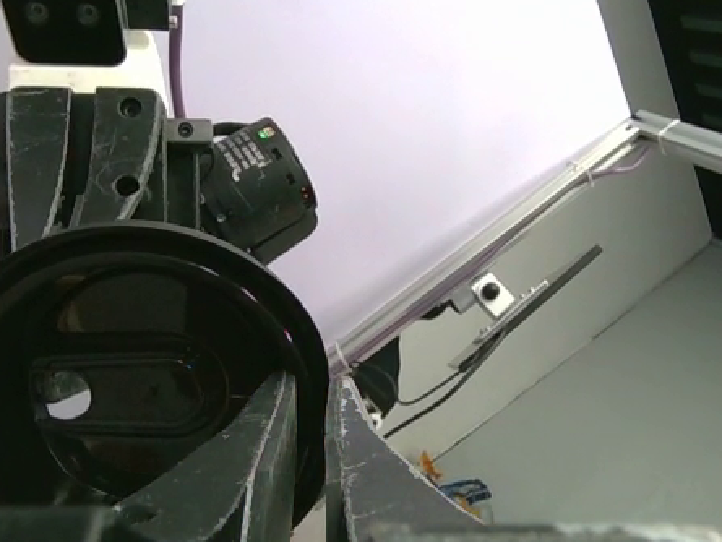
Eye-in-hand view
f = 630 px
Depth to the spot at pixel (461,166), please. Give it in feet. No need to be exact.
Roughly 3 feet

I want to know how far the spot at pixel (654,375) is from the camera. Give it in feet. No need to be exact.
Roughly 10 feet

In three-dimensional space, how far apart are the spot at pixel (416,116) and the spot at pixel (57,432) (feet)? No need to be exact.
Roughly 2 feet

depth from camera for the spot at pixel (615,223)
Give it in feet. No need to be exact.
Roughly 10 feet

What depth would a depth sensor at the camera report for the spot at pixel (448,414) (feet)? No need to be exact.
Roughly 10 feet

Straight-line distance, the black lid at (107,374) to the spot at pixel (615,223) (feet)? No need to be exact.
Roughly 10 feet

Is the black lid at (107,374) nearer the camera than the spot at pixel (416,116) is? True or false?
True

